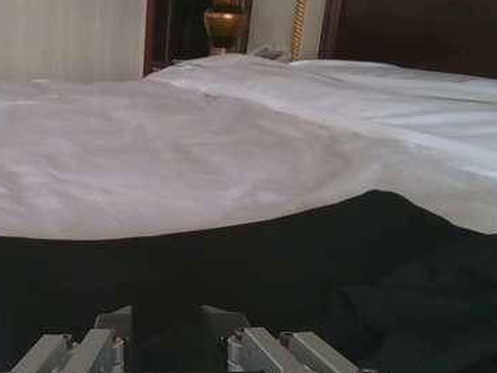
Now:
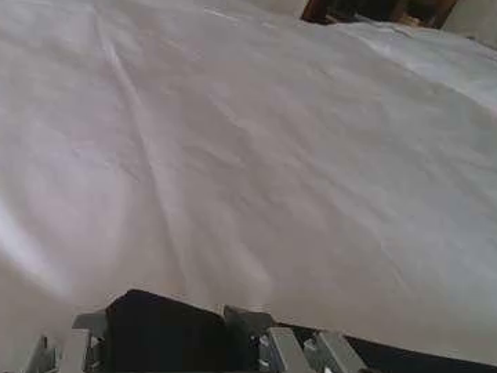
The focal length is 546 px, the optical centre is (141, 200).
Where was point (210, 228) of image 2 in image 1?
out of view
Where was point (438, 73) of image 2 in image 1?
[220, 88]
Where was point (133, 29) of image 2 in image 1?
out of view
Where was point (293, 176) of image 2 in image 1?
[46, 187]
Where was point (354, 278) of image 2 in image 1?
[72, 226]
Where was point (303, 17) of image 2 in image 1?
[144, 74]
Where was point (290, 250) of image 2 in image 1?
[28, 222]
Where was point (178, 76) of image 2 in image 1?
out of view
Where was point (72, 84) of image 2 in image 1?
out of view
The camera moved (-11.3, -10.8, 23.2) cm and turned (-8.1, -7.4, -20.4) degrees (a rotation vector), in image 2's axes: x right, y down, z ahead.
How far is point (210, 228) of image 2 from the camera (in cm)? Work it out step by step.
Match in image 1: out of view, so can't triangulate
Depth by eye ≈ 28.3 cm
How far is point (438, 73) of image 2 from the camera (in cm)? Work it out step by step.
Match in image 1: (220, 88)
Lens distortion: small
Without the rotation = (220, 88) rotated by (8.1, 7.4, 20.4) degrees = (348, 52)
Parallax in x = 348 - 438 = -90 px
Pixels from centre = 348 - 141 = 207 px
Depth = (focal length × move right - pixels from centre × move ahead) / parallax = (546 × (-11.3) - 207 × 23.2) / (-90) = (-6169.8 - 4802.4) / (-90) = -10972.2 / (-90) = 121.9 cm
